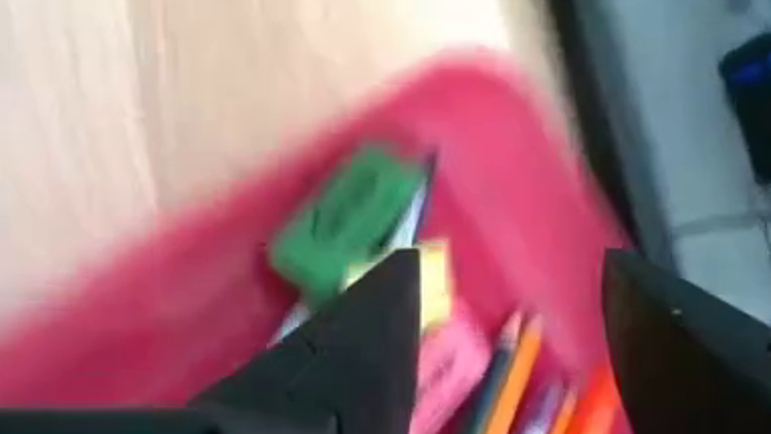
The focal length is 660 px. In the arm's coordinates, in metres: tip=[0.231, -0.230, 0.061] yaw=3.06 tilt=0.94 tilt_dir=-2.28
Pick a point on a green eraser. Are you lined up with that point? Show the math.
Green eraser: pixel (344, 217)
Where the gripper would land if lowered straight down: (296, 314)
Gap right in the picture ≈ 0.005 m
Gap up in the picture ≈ 0.023 m
Picture right, in the arm's axes = (cos(yaw), sin(yaw)) = (cos(3.06), sin(3.06)) = (-0.997, 0.082)
Picture up, in the arm's axes = (-sin(yaw), cos(yaw)) = (-0.082, -0.997)
Move = gap right × picture right + gap up × picture up = 0.005 × (-0.997, 0.082) + 0.023 × (-0.082, -0.997) = (-0.007, -0.023) m
Goal = tip + move = (0.231, -0.230) + (-0.007, -0.023) = (0.224, -0.253) m
Length of the move = √((-0.007)² + (-0.023)²) = 0.024 m
Lined up (within 0.02 m)? 0.024 ≥ 0.02, so no
